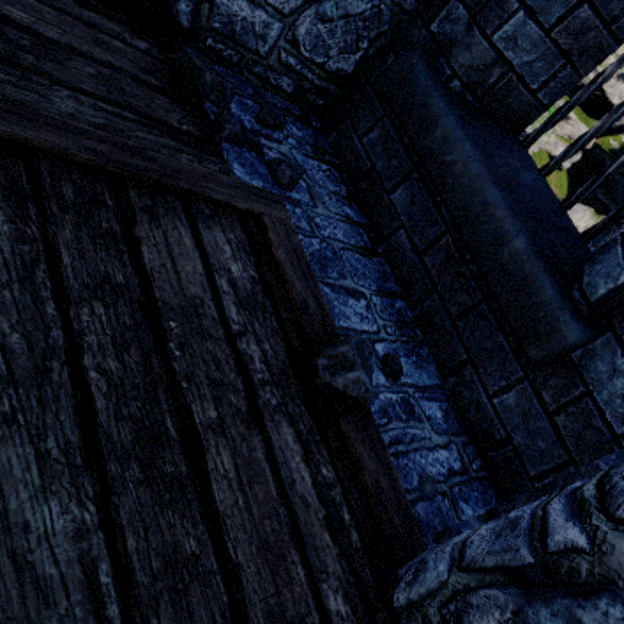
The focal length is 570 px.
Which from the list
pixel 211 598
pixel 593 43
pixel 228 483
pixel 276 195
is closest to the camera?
pixel 211 598

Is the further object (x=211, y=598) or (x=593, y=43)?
(x=593, y=43)

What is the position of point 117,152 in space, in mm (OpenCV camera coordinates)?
(-687, -561, 2183)

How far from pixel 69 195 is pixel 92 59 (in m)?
1.00

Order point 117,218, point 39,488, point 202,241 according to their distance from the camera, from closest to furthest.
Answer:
point 39,488 < point 117,218 < point 202,241

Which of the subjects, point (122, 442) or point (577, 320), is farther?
point (577, 320)

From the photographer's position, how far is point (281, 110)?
11.8ft

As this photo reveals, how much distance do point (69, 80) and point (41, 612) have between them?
203 centimetres

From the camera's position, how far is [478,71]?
10.2 feet

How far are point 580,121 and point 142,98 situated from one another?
38.5m

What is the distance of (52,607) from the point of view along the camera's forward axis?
1209 mm

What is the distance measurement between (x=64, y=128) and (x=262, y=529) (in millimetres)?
1497

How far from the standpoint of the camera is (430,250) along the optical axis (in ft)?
10.4

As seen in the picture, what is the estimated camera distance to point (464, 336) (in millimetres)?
2951

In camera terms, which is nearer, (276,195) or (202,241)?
(202,241)

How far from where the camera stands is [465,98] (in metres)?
3.20

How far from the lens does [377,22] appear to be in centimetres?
343

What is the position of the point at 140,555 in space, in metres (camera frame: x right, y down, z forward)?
(-0.41, 0.60, 1.39)

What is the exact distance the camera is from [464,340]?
295 centimetres

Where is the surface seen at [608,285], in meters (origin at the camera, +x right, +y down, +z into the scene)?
(1.32, -0.11, 2.39)

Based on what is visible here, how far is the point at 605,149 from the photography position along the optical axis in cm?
4255

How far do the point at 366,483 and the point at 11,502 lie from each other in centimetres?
114

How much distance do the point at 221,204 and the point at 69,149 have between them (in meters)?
0.62
